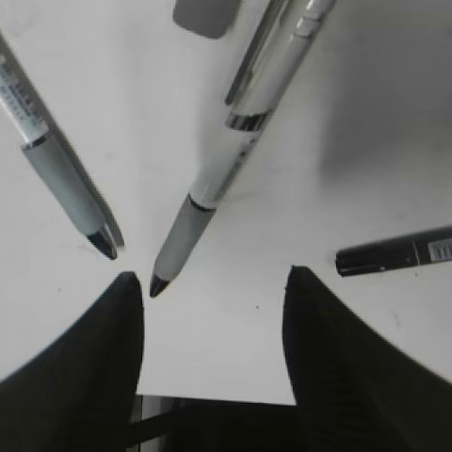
fingertips to the grey eraser under 1.6 inches? (yes/no)
=> no
